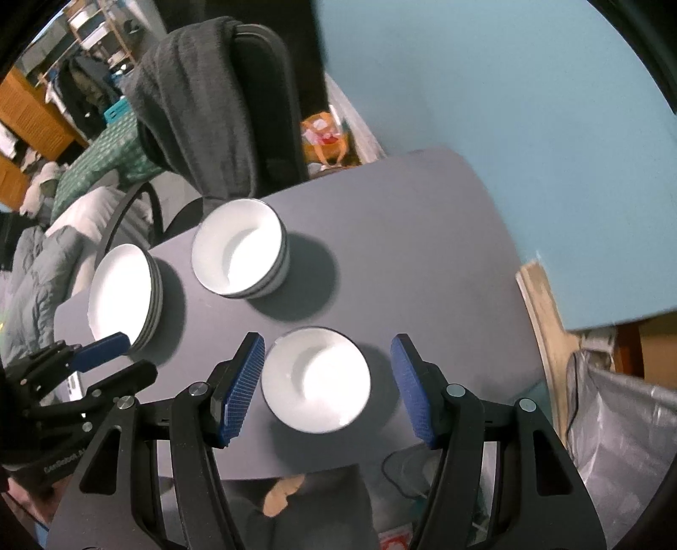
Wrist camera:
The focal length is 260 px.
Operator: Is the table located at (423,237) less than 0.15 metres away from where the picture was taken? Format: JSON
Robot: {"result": false}
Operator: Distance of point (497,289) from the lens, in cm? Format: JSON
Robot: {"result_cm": 28.7}
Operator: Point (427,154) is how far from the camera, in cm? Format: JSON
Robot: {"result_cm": 34.9}
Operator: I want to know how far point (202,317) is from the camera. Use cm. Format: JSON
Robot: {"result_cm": 32.5}
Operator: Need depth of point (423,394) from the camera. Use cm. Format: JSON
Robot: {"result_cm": 7.6}
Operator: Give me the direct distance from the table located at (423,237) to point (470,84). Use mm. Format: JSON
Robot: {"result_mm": 226}
